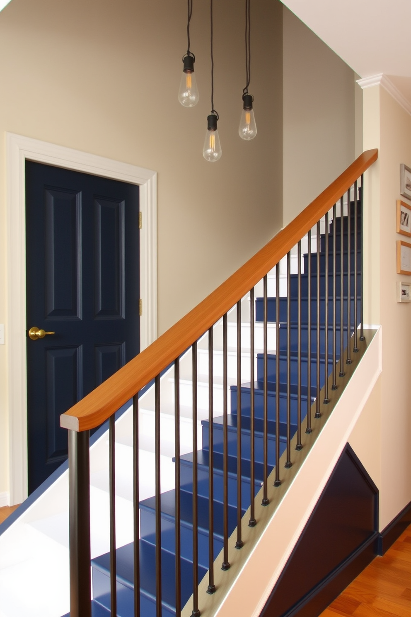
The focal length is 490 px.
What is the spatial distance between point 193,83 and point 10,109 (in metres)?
1.05

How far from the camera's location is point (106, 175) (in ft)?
10.3

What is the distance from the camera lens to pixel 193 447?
1.33 metres

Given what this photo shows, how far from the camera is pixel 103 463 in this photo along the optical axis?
252cm

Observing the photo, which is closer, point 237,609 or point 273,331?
point 237,609

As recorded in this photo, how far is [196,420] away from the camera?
128 centimetres

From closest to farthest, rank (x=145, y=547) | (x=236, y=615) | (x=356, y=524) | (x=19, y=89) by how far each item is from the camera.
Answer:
(x=236, y=615) < (x=145, y=547) < (x=356, y=524) < (x=19, y=89)

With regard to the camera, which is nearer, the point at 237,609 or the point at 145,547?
the point at 237,609

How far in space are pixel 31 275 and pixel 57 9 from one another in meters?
1.61

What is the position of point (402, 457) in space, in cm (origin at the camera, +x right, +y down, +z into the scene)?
(106, 80, 261)

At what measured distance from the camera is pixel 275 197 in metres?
4.61

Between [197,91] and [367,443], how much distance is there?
6.33 ft

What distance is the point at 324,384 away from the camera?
6.93 ft

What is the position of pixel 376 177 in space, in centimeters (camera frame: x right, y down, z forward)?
(81, -62, 231)

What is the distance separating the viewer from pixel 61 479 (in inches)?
88.3

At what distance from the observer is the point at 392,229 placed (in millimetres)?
2438

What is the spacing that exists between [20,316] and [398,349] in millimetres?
2057

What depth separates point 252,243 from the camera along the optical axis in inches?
170

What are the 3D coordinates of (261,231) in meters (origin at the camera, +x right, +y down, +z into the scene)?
(0.51, -0.71, 4.43)

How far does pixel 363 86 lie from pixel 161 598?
2303mm

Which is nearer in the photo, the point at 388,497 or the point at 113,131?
the point at 388,497

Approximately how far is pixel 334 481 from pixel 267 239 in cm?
284

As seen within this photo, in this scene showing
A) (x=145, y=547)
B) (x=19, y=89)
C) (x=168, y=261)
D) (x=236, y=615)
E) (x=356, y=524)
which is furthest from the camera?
(x=168, y=261)
